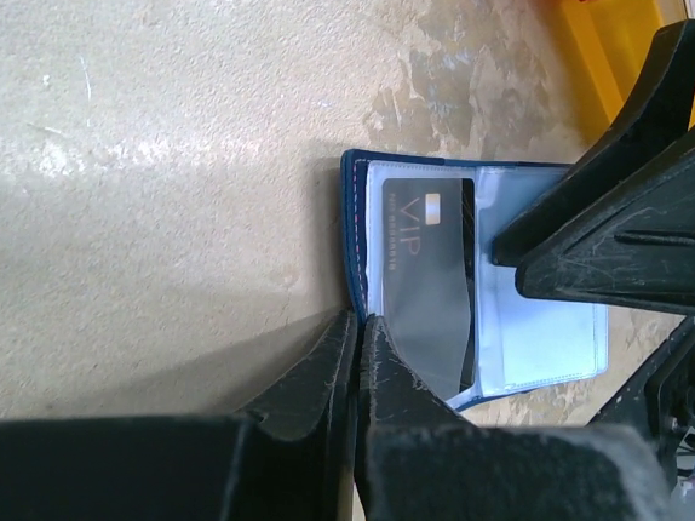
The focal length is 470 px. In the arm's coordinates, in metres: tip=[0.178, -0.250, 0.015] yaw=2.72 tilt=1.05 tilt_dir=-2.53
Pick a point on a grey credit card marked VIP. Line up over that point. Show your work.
Grey credit card marked VIP: pixel (425, 212)
Where the gripper would land: (346, 322)
Error right in the picture: about 0.032 m
Error up in the picture: about 0.037 m
Picture right, in the arm's axes = (cos(yaw), sin(yaw)) = (cos(2.72), sin(2.72)) = (-0.912, 0.409)
Picture up, in the arm's axes = (-sin(yaw), cos(yaw)) = (-0.409, -0.912)
Move = error right * picture right + error up * picture up = 0.032 * (-0.912, 0.409) + 0.037 * (-0.409, -0.912) = (-0.044, -0.021) m
Target = tip + move = (0.178, -0.250) + (-0.044, -0.021) = (0.134, -0.271) m
Distance to move = sqrt((-0.044)^2 + (-0.021)^2) = 0.049 m
Lined up before moving (within 0.02 m)? 0.049 >= 0.02, so no
